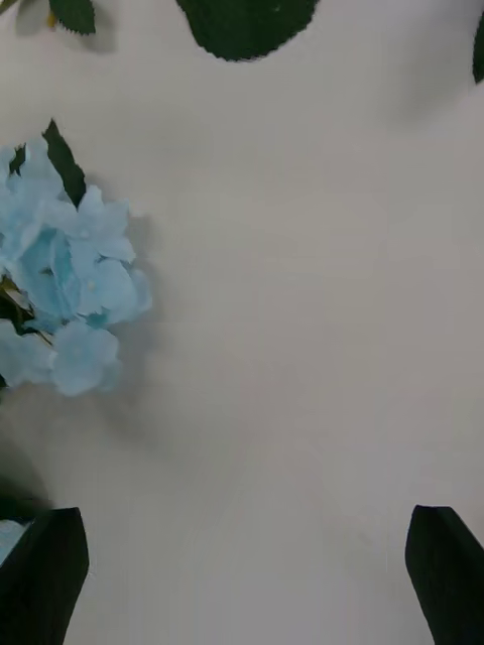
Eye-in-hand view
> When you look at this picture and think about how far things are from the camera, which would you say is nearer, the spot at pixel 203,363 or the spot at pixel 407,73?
The spot at pixel 407,73
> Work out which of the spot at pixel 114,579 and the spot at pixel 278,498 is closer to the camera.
The spot at pixel 278,498
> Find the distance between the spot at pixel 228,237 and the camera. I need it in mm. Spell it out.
Two hundred fifty-two millimetres
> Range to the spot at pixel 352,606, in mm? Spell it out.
Two hundred fifty-four millimetres
